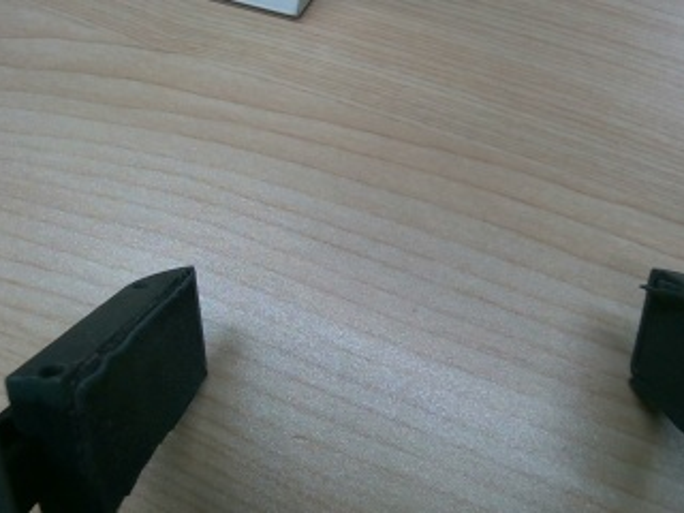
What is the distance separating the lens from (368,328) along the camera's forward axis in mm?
104

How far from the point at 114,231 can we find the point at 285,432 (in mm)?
66

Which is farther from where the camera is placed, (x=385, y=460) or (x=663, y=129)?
(x=663, y=129)

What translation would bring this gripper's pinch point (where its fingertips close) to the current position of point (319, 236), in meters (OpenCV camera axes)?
(-0.022, -0.011, 0.004)

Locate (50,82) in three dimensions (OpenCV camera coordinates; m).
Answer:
(-0.087, -0.052, 0.144)

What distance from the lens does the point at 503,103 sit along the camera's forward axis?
0.424 ft

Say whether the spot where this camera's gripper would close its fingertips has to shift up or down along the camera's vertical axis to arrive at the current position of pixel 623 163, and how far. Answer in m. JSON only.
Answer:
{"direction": "up", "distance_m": 0.031}

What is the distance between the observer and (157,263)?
0.378 ft

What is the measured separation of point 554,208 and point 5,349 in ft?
0.43

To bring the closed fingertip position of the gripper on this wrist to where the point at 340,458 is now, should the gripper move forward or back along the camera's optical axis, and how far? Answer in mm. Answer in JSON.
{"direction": "back", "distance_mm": 19}

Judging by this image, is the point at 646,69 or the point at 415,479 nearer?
the point at 415,479

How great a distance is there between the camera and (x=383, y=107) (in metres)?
0.13

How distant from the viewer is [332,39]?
0.476ft

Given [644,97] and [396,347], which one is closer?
[396,347]

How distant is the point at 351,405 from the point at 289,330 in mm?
22

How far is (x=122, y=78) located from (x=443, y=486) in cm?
14.1

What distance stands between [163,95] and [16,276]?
0.06m

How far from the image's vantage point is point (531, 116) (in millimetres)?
127

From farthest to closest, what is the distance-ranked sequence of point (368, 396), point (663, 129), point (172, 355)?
point (663, 129) > point (368, 396) > point (172, 355)

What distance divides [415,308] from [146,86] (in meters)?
0.10

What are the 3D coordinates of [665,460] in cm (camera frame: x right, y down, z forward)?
(6.4, 4.1, 8.7)

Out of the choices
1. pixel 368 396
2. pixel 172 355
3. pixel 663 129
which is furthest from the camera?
pixel 663 129

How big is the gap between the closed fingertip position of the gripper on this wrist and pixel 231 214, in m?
0.05

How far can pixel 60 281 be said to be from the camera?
0.376ft

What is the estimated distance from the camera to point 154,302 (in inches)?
2.89

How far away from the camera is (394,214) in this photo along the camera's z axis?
0.12 meters

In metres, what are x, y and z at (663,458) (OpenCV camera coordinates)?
(0.064, 0.040, 0.088)
